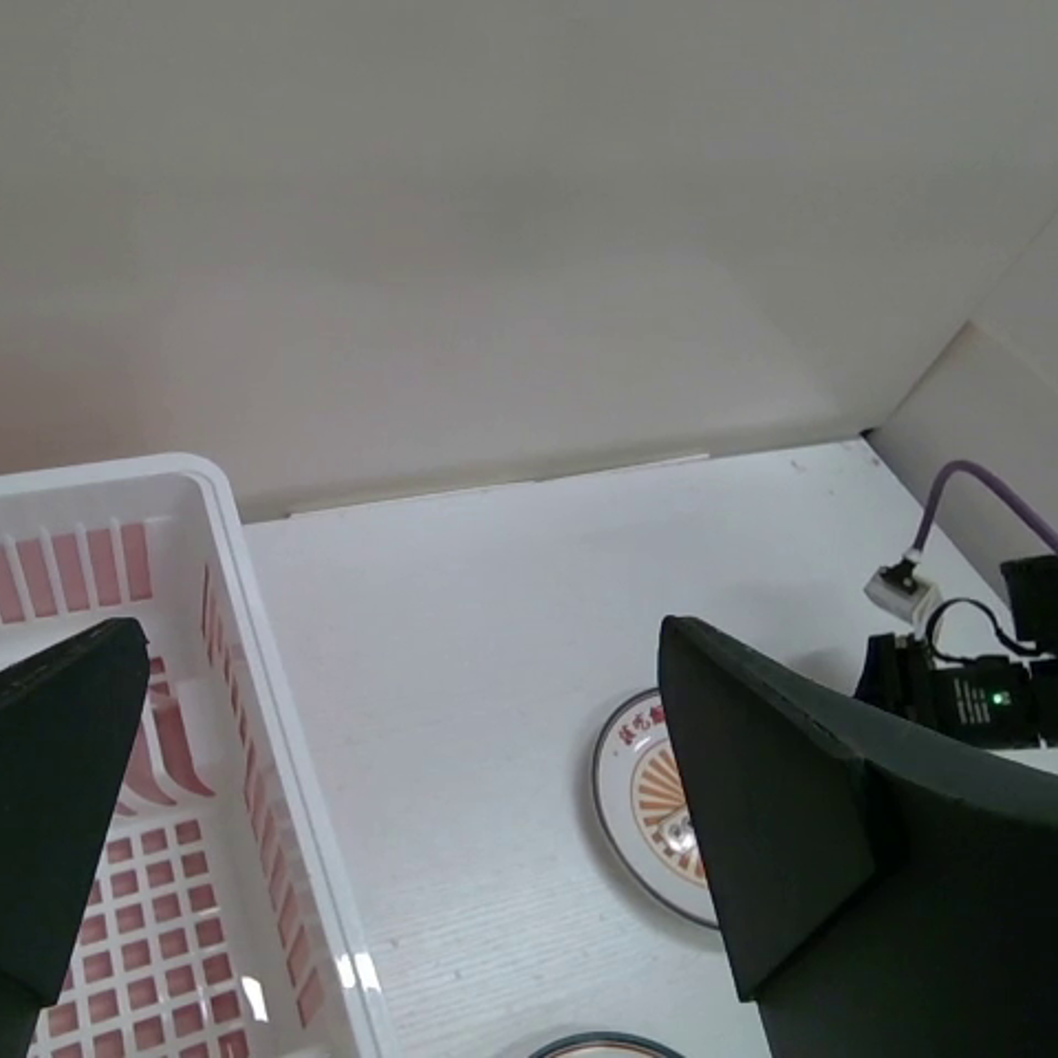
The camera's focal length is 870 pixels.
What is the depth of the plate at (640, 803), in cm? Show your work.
True size ~ 13.5 cm
Edge pixels: (617, 710), (668, 906)
Size in pixels = sqrt((668 - 617)**2 + (906 - 710)**2) = 203 px
Distance = focal length * true size / size in pixels = 870 * 13.5 / 203 = 57.9 cm
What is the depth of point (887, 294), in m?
0.745
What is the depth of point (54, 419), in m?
0.557
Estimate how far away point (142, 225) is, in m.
0.472
